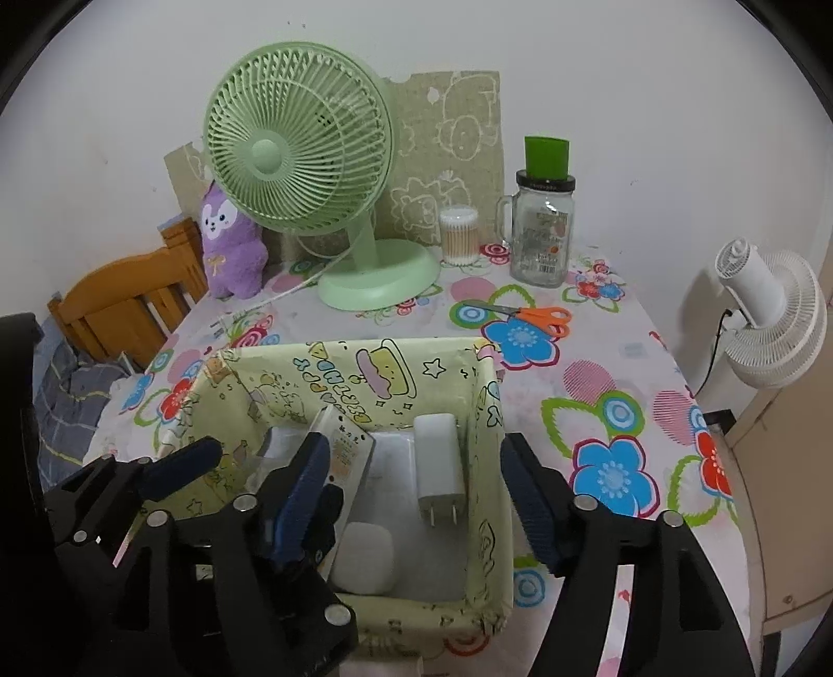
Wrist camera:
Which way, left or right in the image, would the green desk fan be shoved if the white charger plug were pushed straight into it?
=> Left.
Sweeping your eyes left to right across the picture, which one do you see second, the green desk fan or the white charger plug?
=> The white charger plug.
